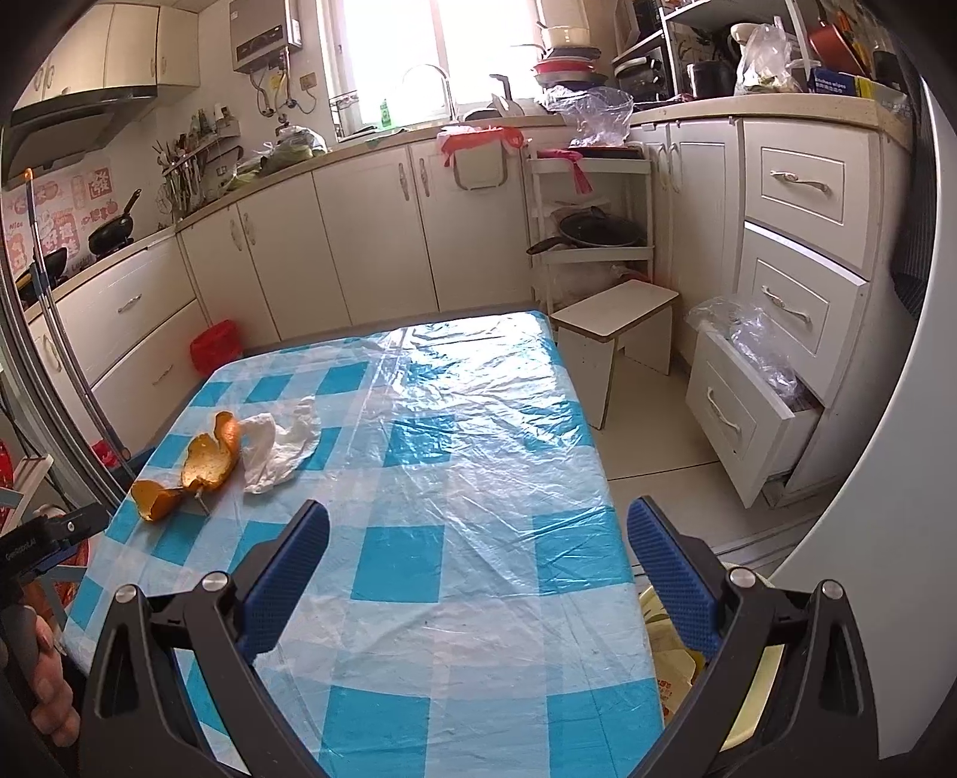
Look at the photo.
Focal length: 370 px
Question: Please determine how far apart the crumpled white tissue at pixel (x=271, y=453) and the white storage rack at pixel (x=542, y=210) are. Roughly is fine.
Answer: 38 inches.

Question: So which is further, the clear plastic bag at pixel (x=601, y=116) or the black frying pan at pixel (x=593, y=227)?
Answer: The black frying pan.

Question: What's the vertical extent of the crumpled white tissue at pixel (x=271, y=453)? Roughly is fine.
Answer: 1 inch.

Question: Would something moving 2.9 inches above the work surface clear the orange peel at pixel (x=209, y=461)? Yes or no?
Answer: Yes.

